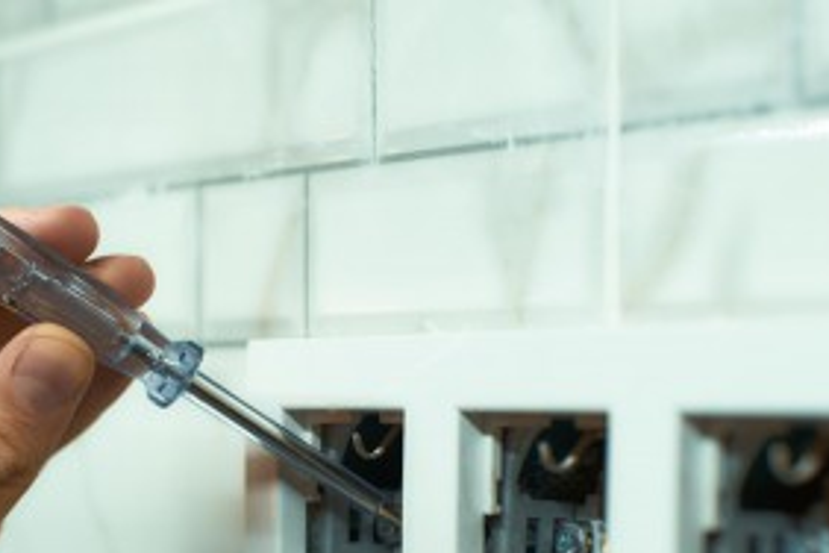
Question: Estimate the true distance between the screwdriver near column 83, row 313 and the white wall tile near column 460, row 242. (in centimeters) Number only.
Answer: 8.1

